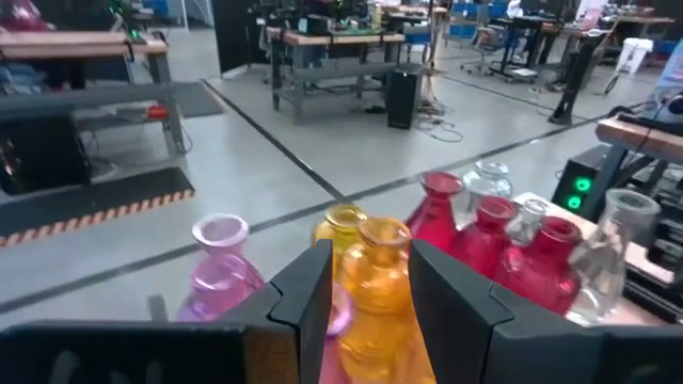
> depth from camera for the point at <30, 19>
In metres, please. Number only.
2.73
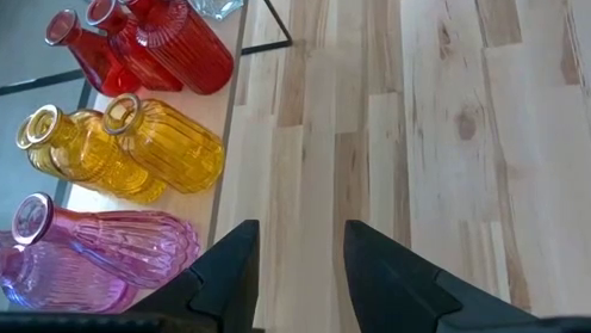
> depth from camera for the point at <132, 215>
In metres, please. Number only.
0.30
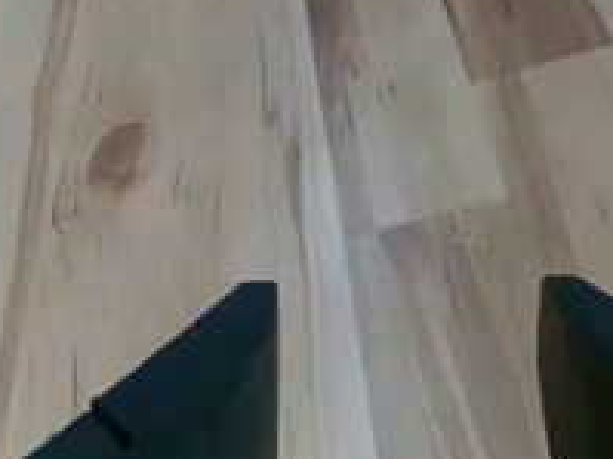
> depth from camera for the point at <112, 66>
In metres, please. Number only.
0.35
